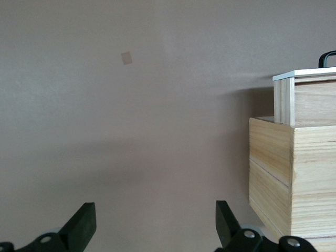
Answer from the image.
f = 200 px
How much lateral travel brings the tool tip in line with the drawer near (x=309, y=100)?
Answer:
right by 304 mm
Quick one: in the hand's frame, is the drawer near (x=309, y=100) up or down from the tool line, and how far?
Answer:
up by 97 mm
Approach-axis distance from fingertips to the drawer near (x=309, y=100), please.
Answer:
271 mm
